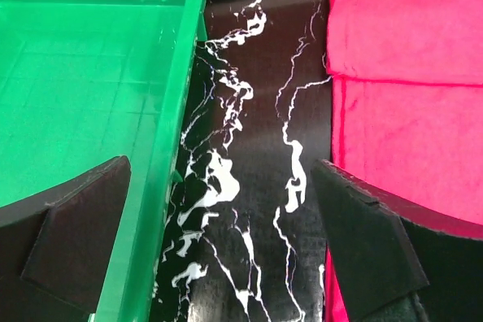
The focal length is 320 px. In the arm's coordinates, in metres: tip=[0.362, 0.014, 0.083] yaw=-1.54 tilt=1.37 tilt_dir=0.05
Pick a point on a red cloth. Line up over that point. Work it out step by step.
Red cloth: at (405, 43)
Spot straight below the gripper: (228, 212)
Error right in the image ≈ 0.146 m
Error up in the image ≈ 0.136 m
Image right, in the arm's axes = (cos(yaw), sin(yaw)) = (cos(-1.54), sin(-1.54)) = (0.031, -1.000)
Image up, in the arm's axes = (-sin(yaw), cos(yaw)) = (1.000, 0.031)
Move = error right * image right + error up * image up = 0.146 * (0.031, -1.000) + 0.136 * (1.000, 0.031) = (0.141, -0.142) m
Goal = tip + move = (0.362, 0.014) + (0.141, -0.142) = (0.503, -0.128) m
Length of the move = sqrt(0.141^2 + (-0.142)^2) = 0.200 m
Lined up before the move (within 0.02 m)? 0.200 >= 0.02, so no
